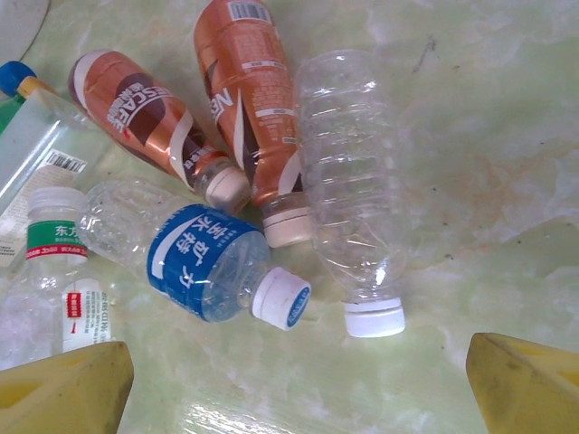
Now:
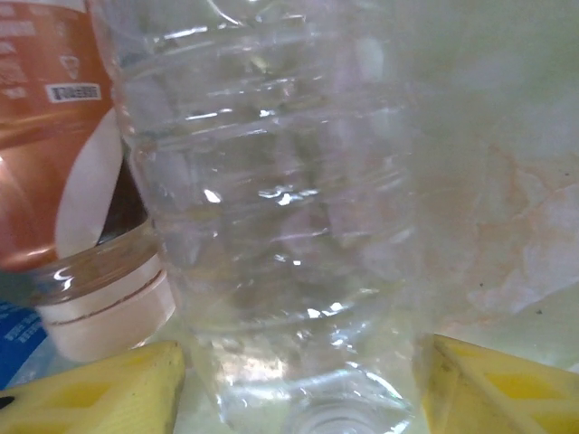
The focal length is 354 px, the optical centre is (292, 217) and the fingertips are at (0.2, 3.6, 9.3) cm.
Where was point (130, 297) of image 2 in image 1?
[299, 216]
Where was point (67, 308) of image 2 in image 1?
[277, 217]
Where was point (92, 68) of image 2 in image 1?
[295, 133]
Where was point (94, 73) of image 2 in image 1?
[294, 135]
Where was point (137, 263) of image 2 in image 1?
[302, 205]
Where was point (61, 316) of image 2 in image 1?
[274, 220]
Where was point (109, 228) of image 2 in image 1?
[294, 188]
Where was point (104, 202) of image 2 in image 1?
[294, 178]
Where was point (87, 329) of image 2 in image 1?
[282, 226]
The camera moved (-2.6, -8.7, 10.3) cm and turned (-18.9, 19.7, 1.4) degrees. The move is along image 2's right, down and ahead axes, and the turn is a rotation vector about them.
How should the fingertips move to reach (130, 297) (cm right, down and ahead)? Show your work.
In image 1: (299, 216)
Lens distortion: small
Without the rotation = (299, 216) rotated by (18.9, -19.7, -1.4) degrees = (167, 91)
Parallax in y = 91 − 297 = -206 px
Pixels from centre = 91 − 217 = -126 px
Depth = (focal length × move down − pixels from centre × move ahead) / parallax = (354 × (-8.7) − (-126) × 10.3) / (-206) = (-3079.8 − (-1297.8)) / (-206) = -1782 / (-206) = 8.7 cm
Right of the camera = (x − centre x) × depth / focal length = (130 − 292) × 8.7 / 354 = -4.0 cm
Down from the camera = (y − centre y) × depth / focal length = (297 − 217) × 8.7 / 354 = 2.0 cm
Offset = (right, down, depth) − fingertips = (-4.0, 2.0, 8.7) − (0.2, 3.6, 9.3) = (-4.2, -1.6, -0.6) cm
If I closed now, would that point be between the fingertips? no
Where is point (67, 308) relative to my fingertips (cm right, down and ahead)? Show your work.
In image 1: (277, 217)
Lens distortion: small
Without the rotation = (277, 217) rotated by (18.9, -19.7, -1.4) degrees = (140, 92)
Parallax in y = 92 − 308 = -216 px
Pixels from centre = 92 − 217 = -125 px
Depth = (focal length × move down − pixels from centre × move ahead) / parallax = (354 × (-8.7) − (-125) × 10.3) / (-216) = (-3079.8 − (-1287.5)) / (-216) = -1792.3 / (-216) = 8.3 cm
Right of the camera = (x − centre x) × depth / focal length = (67 − 292) × 8.3 / 354 = -5.3 cm
Down from the camera = (y − centre y) × depth / focal length = (308 − 217) × 8.3 / 354 = 2.1 cm
Offset = (right, down, depth) − fingertips = (-5.3, 2.1, 8.3) − (0.2, 3.6, 9.3) = (-5.5, -1.5, -1.0) cm
If I closed now, would that point be between the fingertips? no
